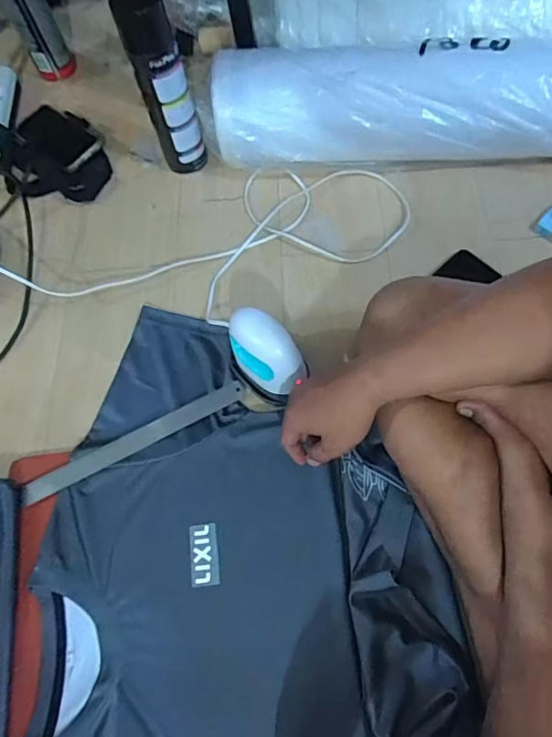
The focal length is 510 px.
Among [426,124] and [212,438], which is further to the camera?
[426,124]

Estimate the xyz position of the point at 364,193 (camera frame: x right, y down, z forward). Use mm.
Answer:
(139, -266, 783)

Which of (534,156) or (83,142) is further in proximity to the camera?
(83,142)

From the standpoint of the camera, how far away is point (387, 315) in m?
0.519

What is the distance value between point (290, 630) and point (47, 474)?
337mm

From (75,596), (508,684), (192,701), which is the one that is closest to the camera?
(508,684)

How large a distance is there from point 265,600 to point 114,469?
0.761ft

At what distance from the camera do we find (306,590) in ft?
1.759

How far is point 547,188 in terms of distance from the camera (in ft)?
2.472

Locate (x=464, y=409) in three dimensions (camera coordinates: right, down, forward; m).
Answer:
(0.192, 0.043, 0.497)

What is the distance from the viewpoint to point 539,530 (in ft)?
1.442

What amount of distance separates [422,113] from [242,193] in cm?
28.3

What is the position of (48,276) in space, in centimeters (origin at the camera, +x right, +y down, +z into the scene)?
(-32.4, -13.1, 77.3)

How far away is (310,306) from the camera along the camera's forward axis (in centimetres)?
69.8

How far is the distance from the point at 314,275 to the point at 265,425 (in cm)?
23.1

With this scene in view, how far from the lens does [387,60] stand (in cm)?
68.6

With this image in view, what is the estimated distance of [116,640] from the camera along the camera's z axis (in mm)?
523

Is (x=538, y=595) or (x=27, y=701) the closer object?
(x=538, y=595)

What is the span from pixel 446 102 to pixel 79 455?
2.177ft

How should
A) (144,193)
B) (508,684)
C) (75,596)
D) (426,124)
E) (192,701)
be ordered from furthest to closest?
(144,193) → (426,124) → (75,596) → (192,701) → (508,684)

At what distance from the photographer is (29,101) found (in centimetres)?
98.8

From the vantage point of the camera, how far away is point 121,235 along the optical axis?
2.630 feet

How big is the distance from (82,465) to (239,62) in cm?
56.8
